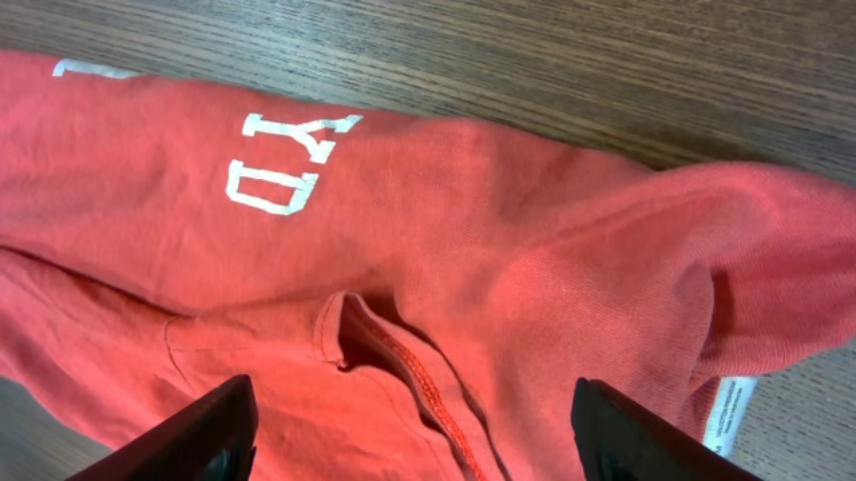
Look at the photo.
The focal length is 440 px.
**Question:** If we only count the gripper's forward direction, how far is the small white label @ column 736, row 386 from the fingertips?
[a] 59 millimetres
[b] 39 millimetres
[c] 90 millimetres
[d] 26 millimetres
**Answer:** [b]

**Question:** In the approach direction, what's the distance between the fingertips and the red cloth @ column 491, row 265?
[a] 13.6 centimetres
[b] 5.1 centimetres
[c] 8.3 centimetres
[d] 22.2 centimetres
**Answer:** [b]

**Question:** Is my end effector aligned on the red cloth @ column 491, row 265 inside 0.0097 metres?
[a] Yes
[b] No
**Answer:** [b]

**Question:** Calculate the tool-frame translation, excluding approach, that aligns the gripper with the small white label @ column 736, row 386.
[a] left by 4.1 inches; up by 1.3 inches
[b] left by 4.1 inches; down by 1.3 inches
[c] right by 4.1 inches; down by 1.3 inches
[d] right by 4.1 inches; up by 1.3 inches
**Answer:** [c]

